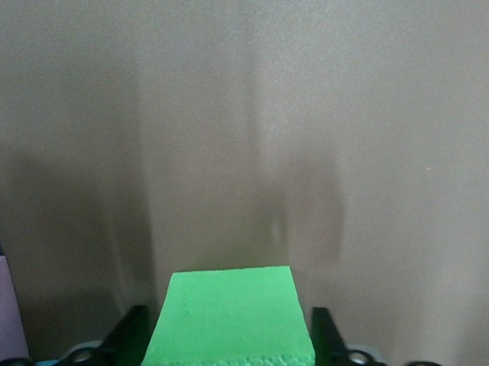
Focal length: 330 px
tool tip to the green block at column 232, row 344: 0.05 m
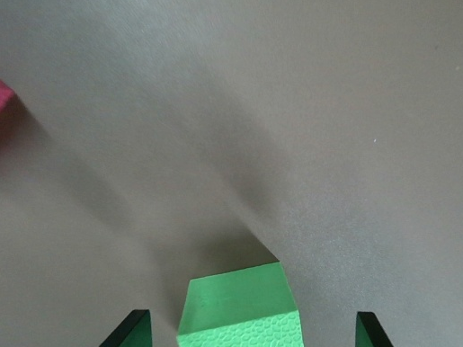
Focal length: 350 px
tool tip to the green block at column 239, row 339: 0.01 m
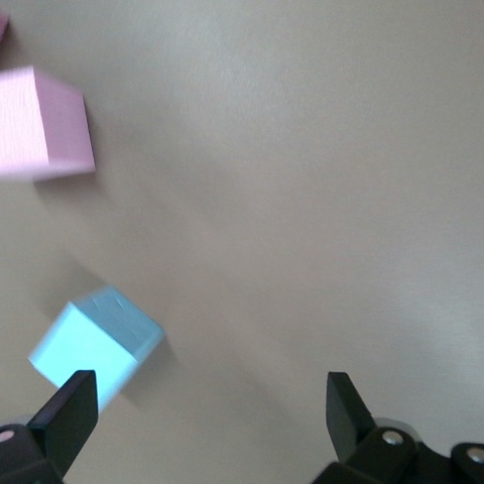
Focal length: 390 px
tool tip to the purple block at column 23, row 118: 0.22 m
